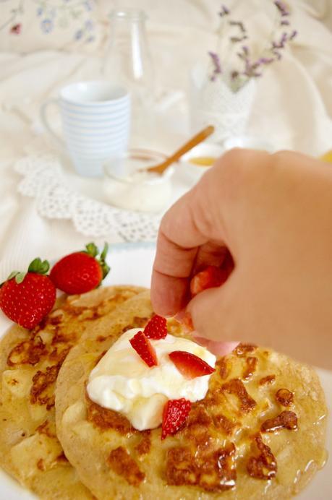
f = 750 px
Depth estimate for the spot at (171, 28), please. about 41.1 in
What's the length of the vector from the white ceramic mug at (92, 123) to the wooden spoon at (182, 150)? about 3.8 in
For this photo, is the glass jar at (132, 62) or the small glass bowl at (137, 181) closer to the camera? the small glass bowl
I need the actual distance from the small glass bowl at (137, 181) to the glass jar at (132, 62), not the on-screen one. about 8.1 in
How far into the scene is the wooden spoon, counting from the camera? about 30.7 in
